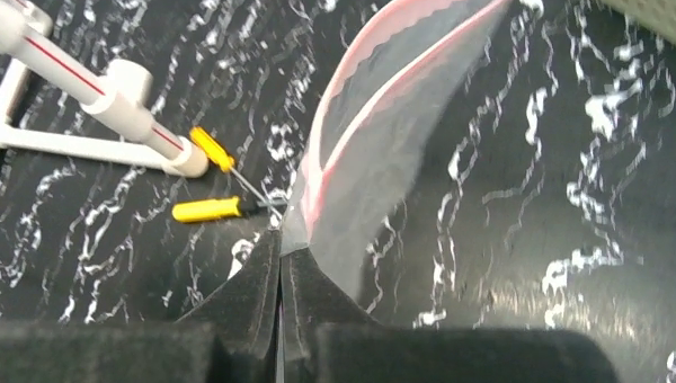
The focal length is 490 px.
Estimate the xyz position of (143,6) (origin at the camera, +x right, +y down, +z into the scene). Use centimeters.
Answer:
(-28.0, -26.7, 66.8)

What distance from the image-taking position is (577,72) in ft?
1.516

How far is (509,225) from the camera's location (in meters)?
0.438

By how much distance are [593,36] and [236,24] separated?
1.292ft

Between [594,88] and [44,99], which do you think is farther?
[44,99]

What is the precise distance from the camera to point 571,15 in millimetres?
481

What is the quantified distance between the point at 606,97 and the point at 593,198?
0.308ft

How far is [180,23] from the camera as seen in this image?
2.080 feet

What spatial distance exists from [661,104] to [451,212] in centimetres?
19.4

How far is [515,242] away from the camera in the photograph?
17.00 inches

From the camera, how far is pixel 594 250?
0.414 meters

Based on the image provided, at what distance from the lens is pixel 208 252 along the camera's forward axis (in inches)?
20.21

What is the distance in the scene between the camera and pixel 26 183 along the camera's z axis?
2.057 feet

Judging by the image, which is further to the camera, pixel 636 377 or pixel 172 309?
pixel 172 309

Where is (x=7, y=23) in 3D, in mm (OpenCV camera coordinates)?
(-215, -109, 291)

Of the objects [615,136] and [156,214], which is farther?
[156,214]

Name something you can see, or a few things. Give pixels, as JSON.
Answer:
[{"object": "zip-top bag", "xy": [396, 103]}, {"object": "zipper", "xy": [336, 91]}]

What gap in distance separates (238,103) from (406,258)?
0.266 metres
